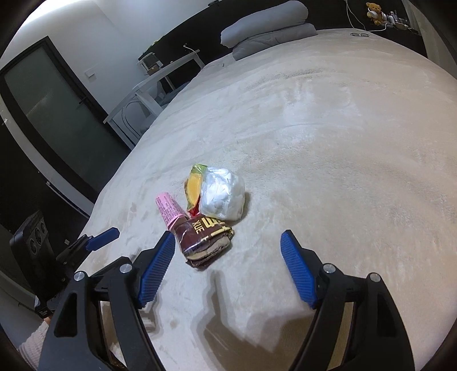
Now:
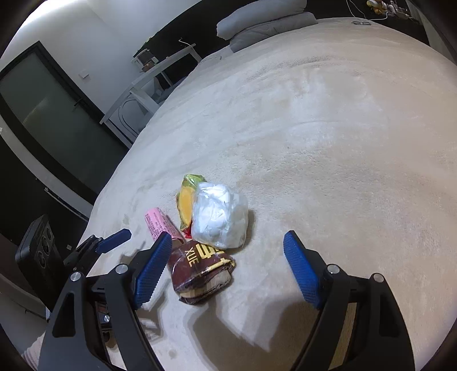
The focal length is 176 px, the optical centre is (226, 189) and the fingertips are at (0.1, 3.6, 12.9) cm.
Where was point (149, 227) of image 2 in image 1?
[159, 208]
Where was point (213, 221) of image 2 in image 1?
[218, 194]
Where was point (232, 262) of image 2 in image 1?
[231, 231]
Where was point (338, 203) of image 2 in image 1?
[315, 184]
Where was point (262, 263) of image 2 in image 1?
[256, 230]
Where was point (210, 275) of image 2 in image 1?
[213, 239]
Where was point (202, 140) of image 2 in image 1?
[206, 139]
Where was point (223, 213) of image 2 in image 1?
[226, 188]
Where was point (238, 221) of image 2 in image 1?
[237, 195]
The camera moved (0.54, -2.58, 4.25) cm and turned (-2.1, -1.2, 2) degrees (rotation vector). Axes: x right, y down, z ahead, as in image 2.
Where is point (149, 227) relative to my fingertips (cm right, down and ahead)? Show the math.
In image 1: (159, 208)
Lens distortion: too large to triangulate
Estimated depth ≈ 20.0 cm
Right of the camera ≈ -9.5 cm
Down from the camera ≈ 4.7 cm
From the fingertips = (right, down, depth) − fingertips = (-9.5, 4.7, 20.0) − (0.1, 3.6, 12.9) = (-9.6, 1.1, 7.1) cm
Would the fingertips close on that exact spot? no
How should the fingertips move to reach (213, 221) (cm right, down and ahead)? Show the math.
In image 1: (218, 194)
Lens distortion: small
With the camera's turn undone = (218, 194) rotated by (2.1, 1.2, -2) degrees = (222, 188)
Parallax in y = 188 − 221 = -33 px
Pixels from centre = 188 − 189 = -1 px
Depth = (focal length × move down − pixels from centre × move ahead) ÷ parallax = (176 × (-2.58) − (-1) × 4.25) ÷ (-33) = (-454.08 − (-4.25)) ÷ (-33) = -449.83 ÷ (-33) = 13.6 cm
Right of the camera = (x − centre x) × depth ÷ focal length = (213 − 226) × 13.6 ÷ 176 = -1.0 cm
Down from the camera = (y − centre y) × depth ÷ focal length = (221 − 189) × 13.6 ÷ 176 = 2.5 cm
From the fingertips = (right, down, depth) − fingertips = (-1.0, 2.5, 13.6) − (0.1, 3.6, 12.9) = (-1.1, -1.1, 0.7) cm
Would the fingertips close on that exact spot? maybe
